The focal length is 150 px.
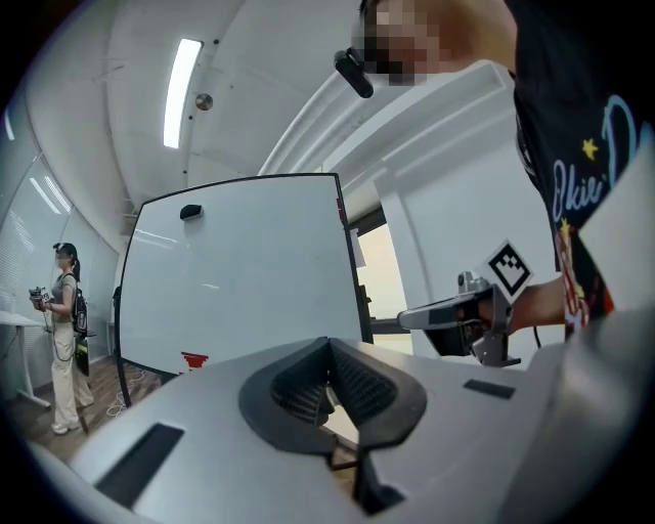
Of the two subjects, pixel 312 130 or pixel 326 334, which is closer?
pixel 326 334

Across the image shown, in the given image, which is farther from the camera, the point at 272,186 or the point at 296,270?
the point at 272,186

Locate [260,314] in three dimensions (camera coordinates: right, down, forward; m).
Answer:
(-0.237, 0.191, 0.510)

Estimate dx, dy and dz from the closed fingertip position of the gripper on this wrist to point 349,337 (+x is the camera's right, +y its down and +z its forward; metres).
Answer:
(0.072, 0.217, 0.404)

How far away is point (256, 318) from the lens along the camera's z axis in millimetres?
504

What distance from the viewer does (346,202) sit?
1.09m

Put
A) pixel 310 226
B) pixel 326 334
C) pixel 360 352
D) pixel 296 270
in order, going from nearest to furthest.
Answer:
pixel 360 352 < pixel 326 334 < pixel 296 270 < pixel 310 226

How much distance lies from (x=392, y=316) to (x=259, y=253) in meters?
1.00

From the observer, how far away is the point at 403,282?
69.1 cm

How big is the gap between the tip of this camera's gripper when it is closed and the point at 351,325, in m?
0.46

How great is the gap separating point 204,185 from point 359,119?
0.92m

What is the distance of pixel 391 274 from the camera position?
108.5 cm

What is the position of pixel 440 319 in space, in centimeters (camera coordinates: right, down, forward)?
(14.0, 7.2, 15.9)

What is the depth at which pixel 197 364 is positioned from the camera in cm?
41.6

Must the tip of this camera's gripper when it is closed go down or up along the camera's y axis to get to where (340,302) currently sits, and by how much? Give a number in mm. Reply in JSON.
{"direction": "down", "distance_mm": 96}

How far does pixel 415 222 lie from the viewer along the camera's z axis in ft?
2.34

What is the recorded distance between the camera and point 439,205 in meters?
0.62

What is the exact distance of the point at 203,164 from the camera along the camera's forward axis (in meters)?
1.81

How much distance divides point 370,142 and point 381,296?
3.576ft

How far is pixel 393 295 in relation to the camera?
3.496 feet

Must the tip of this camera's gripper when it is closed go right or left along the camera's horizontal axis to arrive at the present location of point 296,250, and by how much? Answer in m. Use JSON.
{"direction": "left", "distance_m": 0.127}

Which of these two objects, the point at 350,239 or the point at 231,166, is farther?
the point at 231,166

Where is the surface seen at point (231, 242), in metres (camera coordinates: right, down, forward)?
(-0.391, -0.080, 0.574)

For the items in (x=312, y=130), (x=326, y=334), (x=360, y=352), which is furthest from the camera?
(x=312, y=130)

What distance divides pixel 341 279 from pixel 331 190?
0.42m

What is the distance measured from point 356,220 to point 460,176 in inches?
33.72

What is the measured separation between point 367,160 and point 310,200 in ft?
2.09
